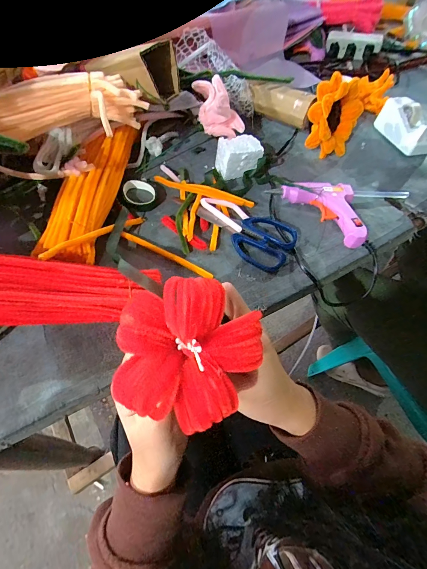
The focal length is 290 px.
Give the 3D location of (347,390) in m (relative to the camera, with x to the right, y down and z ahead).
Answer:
(0.463, 0.364, 1.011)

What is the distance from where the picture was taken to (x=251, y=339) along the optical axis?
0.632 feet

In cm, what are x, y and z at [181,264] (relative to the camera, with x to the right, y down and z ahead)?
(-3.9, -2.4, 35.9)

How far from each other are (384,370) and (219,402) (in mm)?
642

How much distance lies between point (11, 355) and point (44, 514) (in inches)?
32.28

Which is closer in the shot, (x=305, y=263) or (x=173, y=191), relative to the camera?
(x=305, y=263)

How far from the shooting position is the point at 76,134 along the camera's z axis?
0.392 m

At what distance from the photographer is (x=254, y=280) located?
35.6 cm

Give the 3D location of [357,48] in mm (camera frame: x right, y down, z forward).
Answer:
(305, -500, 622)

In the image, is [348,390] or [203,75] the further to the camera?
[348,390]

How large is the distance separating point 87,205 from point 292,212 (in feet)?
0.892

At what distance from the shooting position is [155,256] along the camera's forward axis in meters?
0.367

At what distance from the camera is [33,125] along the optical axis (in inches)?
13.57

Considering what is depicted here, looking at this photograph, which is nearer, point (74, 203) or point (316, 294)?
point (74, 203)

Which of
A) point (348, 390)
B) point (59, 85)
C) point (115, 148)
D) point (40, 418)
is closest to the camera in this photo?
point (40, 418)

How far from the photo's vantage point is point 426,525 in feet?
0.843

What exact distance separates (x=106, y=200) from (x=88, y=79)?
0.138 m

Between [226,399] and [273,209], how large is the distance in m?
0.307

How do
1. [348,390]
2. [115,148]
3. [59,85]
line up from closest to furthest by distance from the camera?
[59,85] < [115,148] < [348,390]

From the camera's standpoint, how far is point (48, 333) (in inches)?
11.84

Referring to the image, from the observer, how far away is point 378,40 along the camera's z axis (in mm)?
601

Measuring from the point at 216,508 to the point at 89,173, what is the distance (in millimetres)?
447

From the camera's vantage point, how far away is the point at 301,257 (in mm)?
378
